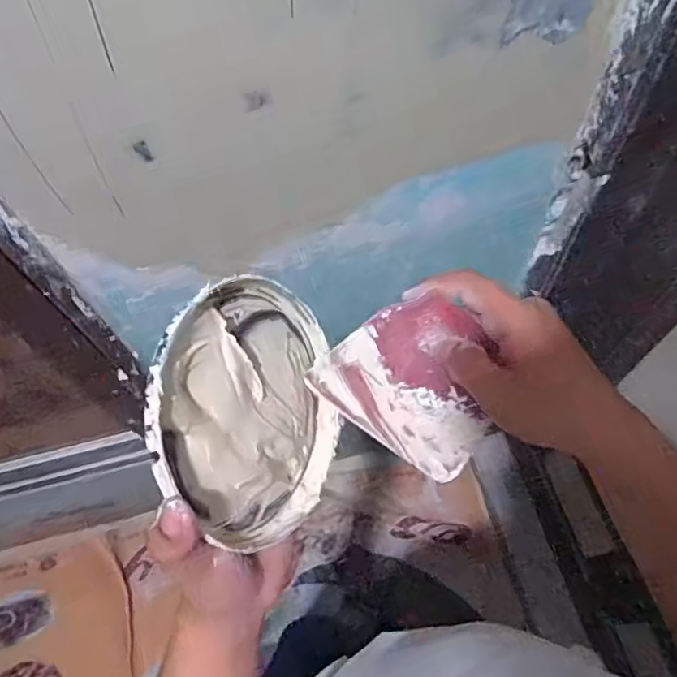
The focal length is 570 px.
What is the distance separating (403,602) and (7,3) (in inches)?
52.99

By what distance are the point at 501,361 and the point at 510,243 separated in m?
0.472

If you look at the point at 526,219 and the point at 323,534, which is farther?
the point at 323,534

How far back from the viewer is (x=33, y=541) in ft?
5.008

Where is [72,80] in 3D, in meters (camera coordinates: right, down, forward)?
(-0.202, -0.196, 0.434)

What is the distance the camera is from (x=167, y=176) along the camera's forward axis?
1.764 ft

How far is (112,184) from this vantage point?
0.531 m

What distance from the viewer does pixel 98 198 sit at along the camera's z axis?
54.4 centimetres

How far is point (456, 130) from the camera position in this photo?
584mm

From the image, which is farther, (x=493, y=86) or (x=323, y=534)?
(x=323, y=534)

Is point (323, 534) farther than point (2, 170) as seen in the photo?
Yes

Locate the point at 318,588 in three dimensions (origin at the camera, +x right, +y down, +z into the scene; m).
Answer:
(-0.047, 0.598, 1.364)

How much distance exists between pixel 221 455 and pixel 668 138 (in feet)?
1.830

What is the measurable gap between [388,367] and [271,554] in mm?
137

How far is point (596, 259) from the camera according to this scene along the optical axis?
2.412 ft

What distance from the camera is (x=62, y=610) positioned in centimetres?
139.9

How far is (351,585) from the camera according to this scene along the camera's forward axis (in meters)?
1.364

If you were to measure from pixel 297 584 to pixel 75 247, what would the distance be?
1058 mm

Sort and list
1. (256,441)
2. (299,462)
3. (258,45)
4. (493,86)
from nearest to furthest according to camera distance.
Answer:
(256,441), (299,462), (258,45), (493,86)

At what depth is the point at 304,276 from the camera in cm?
72.0

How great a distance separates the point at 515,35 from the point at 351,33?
145 mm

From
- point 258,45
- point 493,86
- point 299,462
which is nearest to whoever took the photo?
point 299,462

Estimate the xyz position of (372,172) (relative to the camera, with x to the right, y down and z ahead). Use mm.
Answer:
(36, -179, 616)
